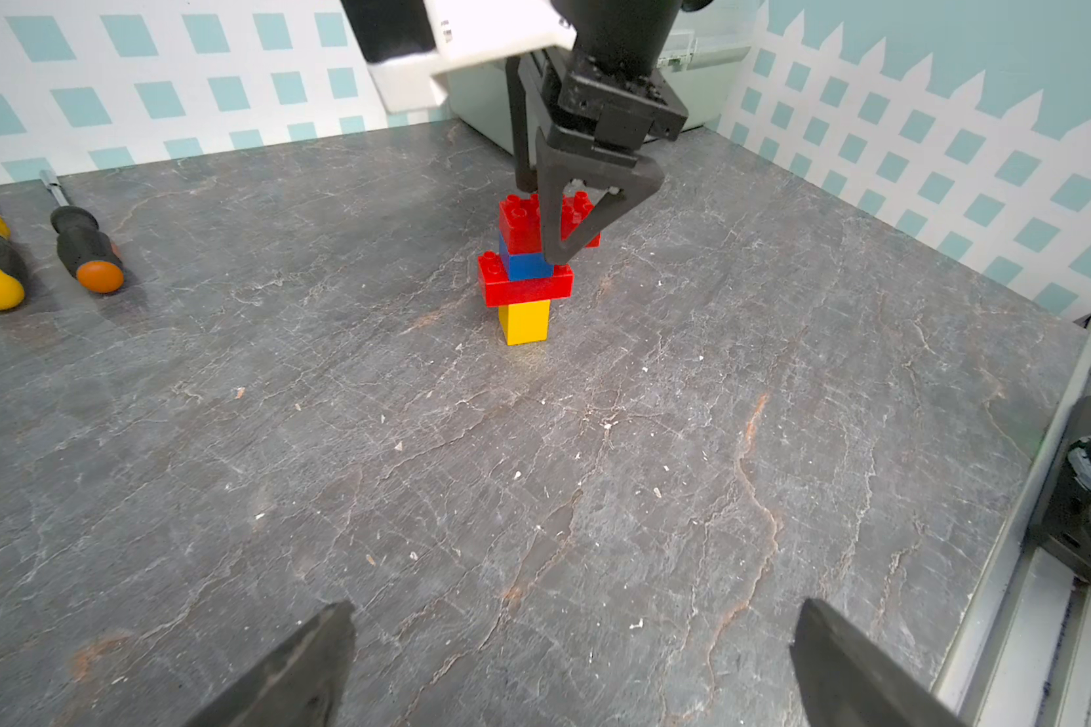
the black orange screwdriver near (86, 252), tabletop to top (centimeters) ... 3
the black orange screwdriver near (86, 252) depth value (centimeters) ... 31
